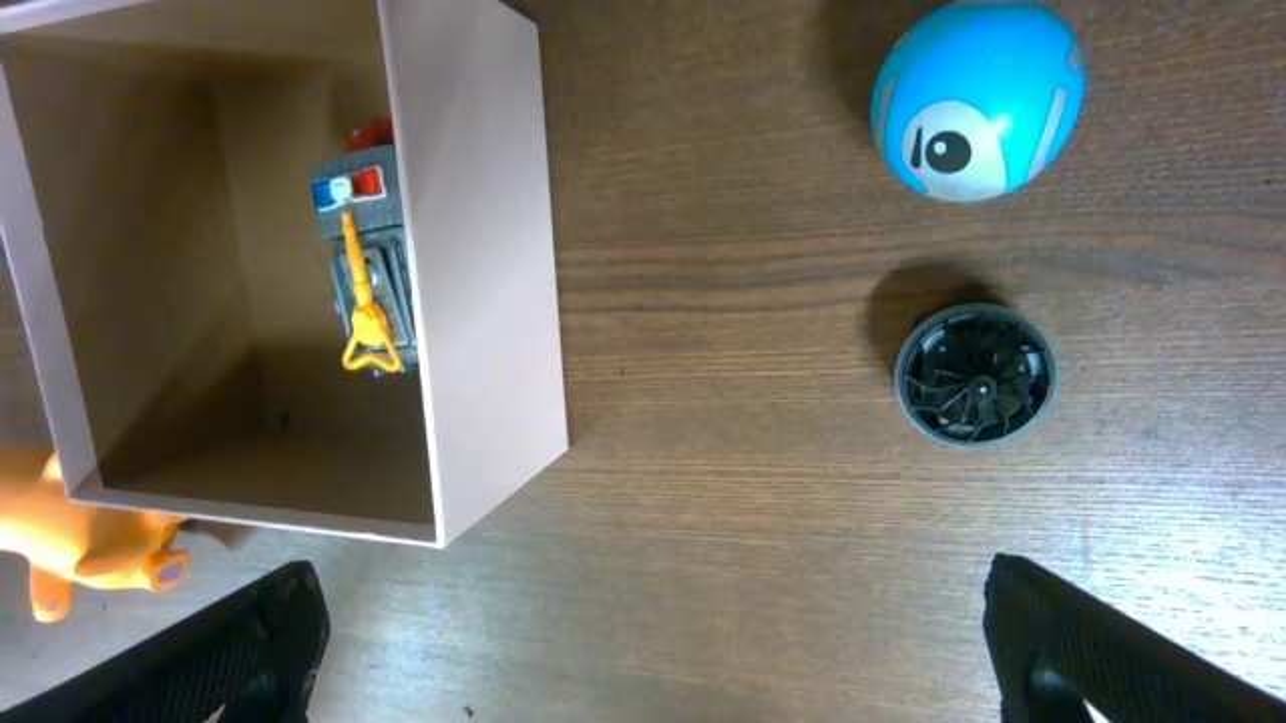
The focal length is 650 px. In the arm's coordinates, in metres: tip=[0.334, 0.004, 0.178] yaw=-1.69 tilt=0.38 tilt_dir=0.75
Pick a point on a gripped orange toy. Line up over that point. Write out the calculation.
Gripped orange toy: at (87, 545)
Where the gripper would land: (771, 361)
Error right in the picture ≈ -0.346 m
Error up in the picture ≈ -0.110 m
Picture right, in the arm's axes = (cos(yaw), sin(yaw)) = (cos(-1.69), sin(-1.69)) = (-0.119, -0.993)
Picture up, in the arm's axes = (-sin(yaw), cos(yaw)) = (0.993, -0.119)
Move = error right × picture right + error up × picture up = -0.346 × (-0.119, -0.993) + (-0.110) × (0.993, -0.119) = (-0.068, 0.357) m
Target = tip + move = (0.334, 0.004) + (-0.068, 0.357) = (0.266, 0.361) m
Length of the move = √((-0.068)² + 0.357²) = 0.363 m
Already lined up (within 0.02 m)? 0.363 ≥ 0.02, so no
